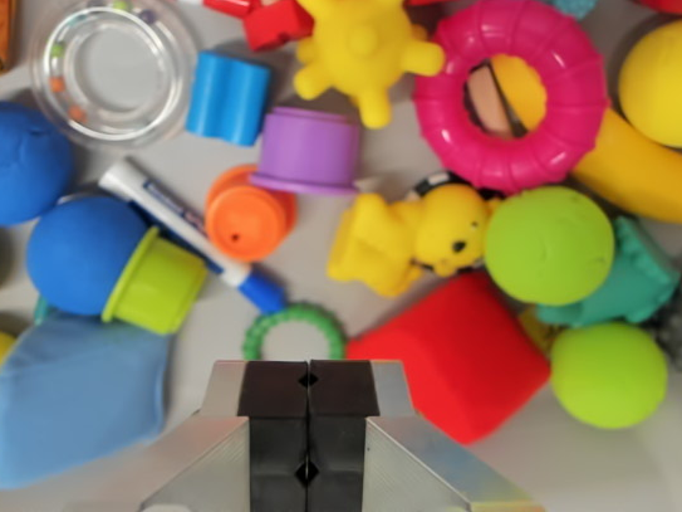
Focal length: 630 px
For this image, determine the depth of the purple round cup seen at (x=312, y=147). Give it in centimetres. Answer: about 30.3 cm
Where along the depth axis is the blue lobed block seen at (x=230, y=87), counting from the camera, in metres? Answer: about 0.313 m
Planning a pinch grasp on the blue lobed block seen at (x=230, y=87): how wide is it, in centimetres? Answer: about 3.6 cm
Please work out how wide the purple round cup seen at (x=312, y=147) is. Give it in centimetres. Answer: about 4.8 cm
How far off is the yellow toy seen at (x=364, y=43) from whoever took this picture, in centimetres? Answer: about 28.2 cm
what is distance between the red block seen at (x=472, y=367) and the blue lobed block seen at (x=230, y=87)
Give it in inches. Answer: about 7.4 in
